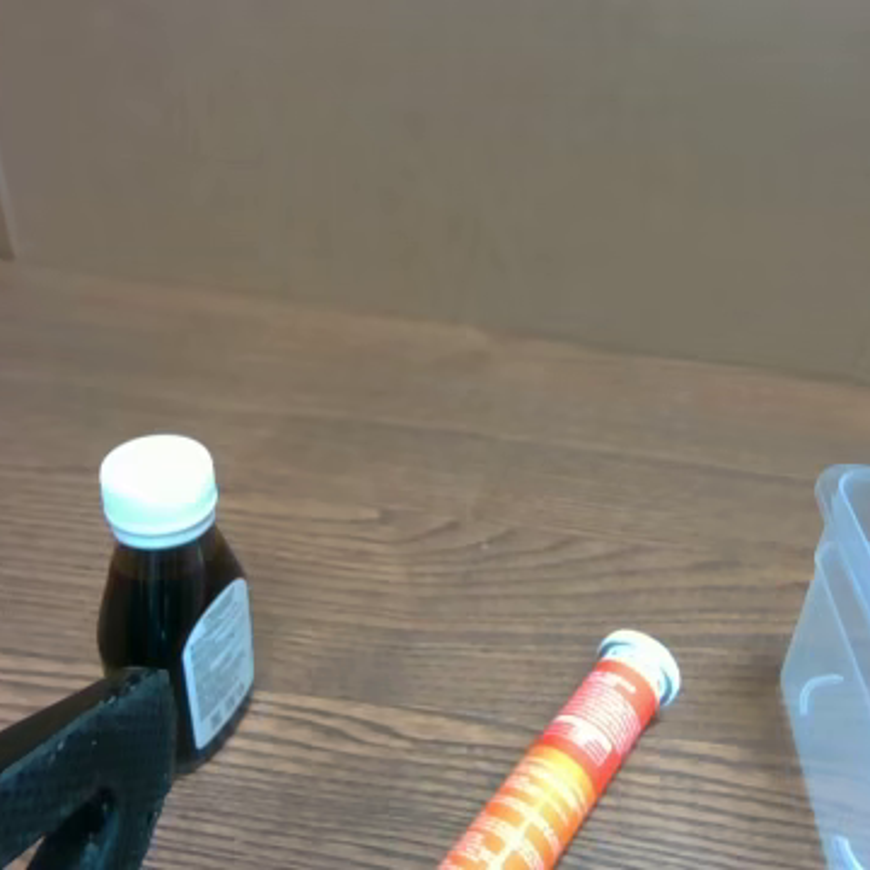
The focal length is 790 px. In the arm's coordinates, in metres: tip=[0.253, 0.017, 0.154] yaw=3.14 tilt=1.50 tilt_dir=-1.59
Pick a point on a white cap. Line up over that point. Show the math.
White cap: at (153, 474)
Where the gripper would land: below the picture
Gap right in the picture ≈ -0.100 m
Gap up in the picture ≈ 0.115 m
Picture right, in the arm's axes = (cos(yaw), sin(yaw)) = (cos(3.14), sin(3.14)) = (-1.000, 0.002)
Picture up, in the arm's axes = (-sin(yaw), cos(yaw)) = (-0.002, -1.000)
Move = gap right · picture right + gap up · picture up = -0.100 · (-1.000, 0.002) + 0.115 · (-0.002, -1.000) = (0.100, -0.115) m
Target = tip + move = (0.253, 0.017) + (0.100, -0.115) = (0.353, -0.098) m
Distance to move = √(0.100² + (-0.115)²) = 0.152 m
Lined up before the move (within 0.02 m)? 0.152 ≥ 0.02, so no
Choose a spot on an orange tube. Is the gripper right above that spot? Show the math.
Orange tube: at (520, 834)
Where the gripper would land: below the picture
Gap right in the picture ≈ 0.013 m
Gap up in the picture ≈ 0.072 m
Picture right, in the arm's axes = (cos(yaw), sin(yaw)) = (cos(3.14), sin(3.14)) = (-1.000, 0.002)
Picture up, in the arm's axes = (-sin(yaw), cos(yaw)) = (-0.002, -1.000)
Move = gap right · picture right + gap up · picture up = 0.013 · (-1.000, 0.002) + 0.072 · (-0.002, -1.000) = (-0.013, -0.072) m
Target = tip + move = (0.253, 0.017) + (-0.013, -0.072) = (0.240, -0.055) m
Distance to move = √((-0.013)² + (-0.072)²) = 0.073 m
Lined up (within 0.02 m)? 0.073 ≥ 0.02, so no
